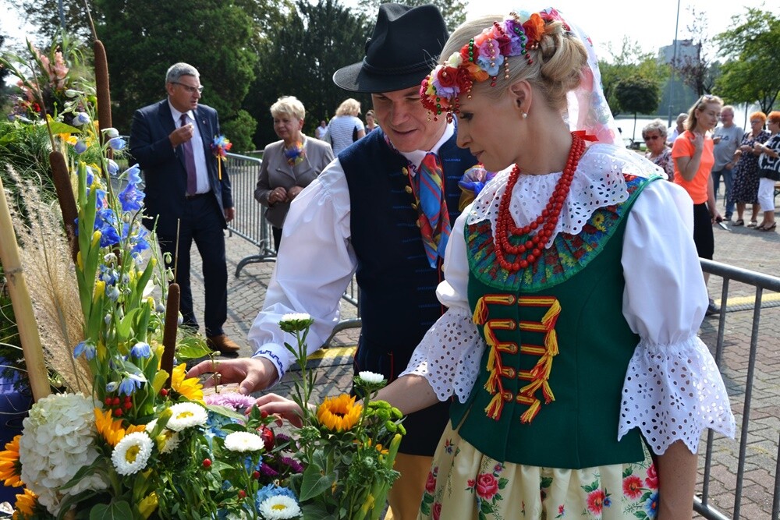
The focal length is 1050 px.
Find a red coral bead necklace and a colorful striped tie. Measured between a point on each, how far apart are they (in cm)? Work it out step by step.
Red coral bead necklace: pixel (540, 222), depth ≈ 131.7 cm
Colorful striped tie: pixel (433, 209), depth ≈ 162.3 cm
Offset in the image plane ≈ 12.6 cm
Depth offset = 162.3 − 131.7 = 30.6 cm
Straight-line distance = √(offset in the image plane² + depth offset²) = √(12.6² + 30.6²) = 33.1 cm
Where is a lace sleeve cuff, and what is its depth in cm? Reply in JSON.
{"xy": [674, 395], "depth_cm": 124.9}
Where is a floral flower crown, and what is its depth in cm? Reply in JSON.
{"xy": [483, 59], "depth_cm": 126.7}
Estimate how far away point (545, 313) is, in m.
1.273
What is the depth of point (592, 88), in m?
1.336
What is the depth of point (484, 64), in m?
1.268
